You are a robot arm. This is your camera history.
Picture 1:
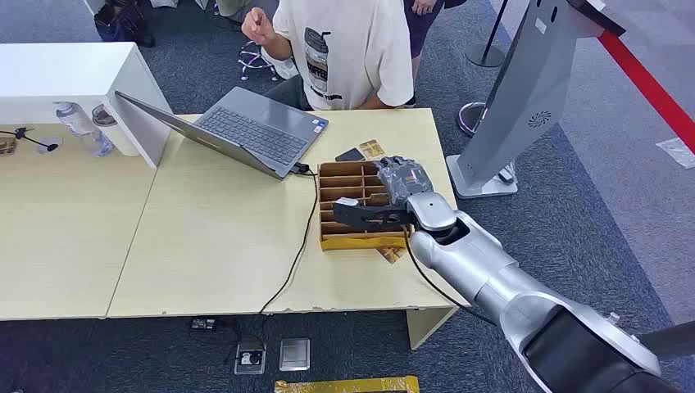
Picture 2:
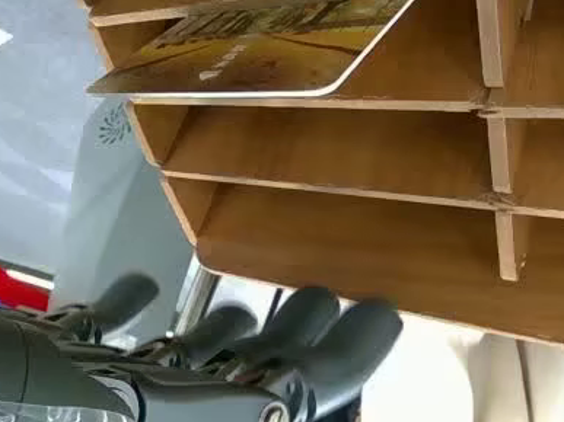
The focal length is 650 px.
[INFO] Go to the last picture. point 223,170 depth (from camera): 19.4 centimetres
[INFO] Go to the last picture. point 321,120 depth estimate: 19.2 centimetres
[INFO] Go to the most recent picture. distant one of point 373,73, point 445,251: Point 445,251
